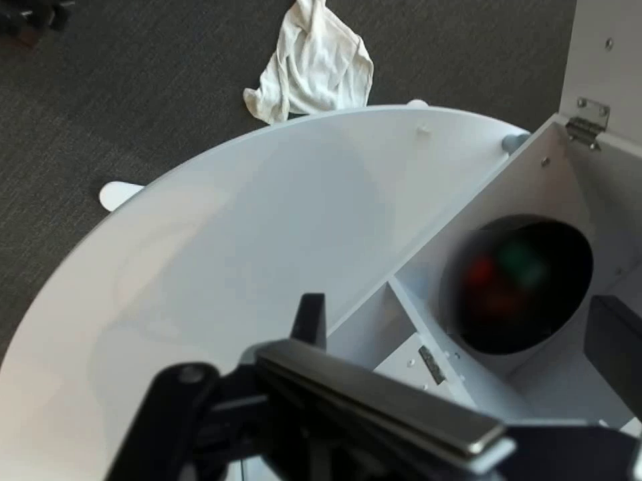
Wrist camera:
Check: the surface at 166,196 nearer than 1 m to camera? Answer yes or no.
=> Yes
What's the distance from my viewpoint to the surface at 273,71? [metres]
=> 1.227
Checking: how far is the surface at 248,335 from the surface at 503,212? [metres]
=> 0.349
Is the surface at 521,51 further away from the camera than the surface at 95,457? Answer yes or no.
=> Yes
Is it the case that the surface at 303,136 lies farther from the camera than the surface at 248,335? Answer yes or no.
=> No
